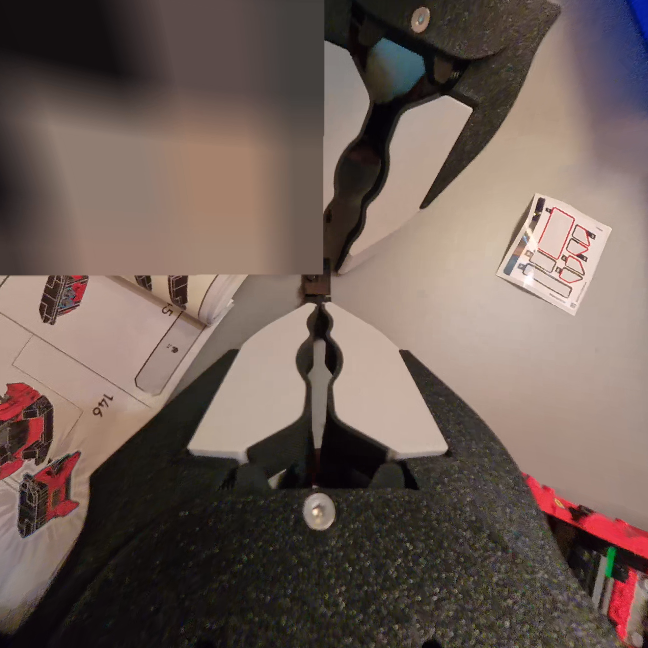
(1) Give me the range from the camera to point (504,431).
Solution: Along the camera's viewing axis, point (504,431) is 155mm out.
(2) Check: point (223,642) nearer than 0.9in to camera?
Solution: No.
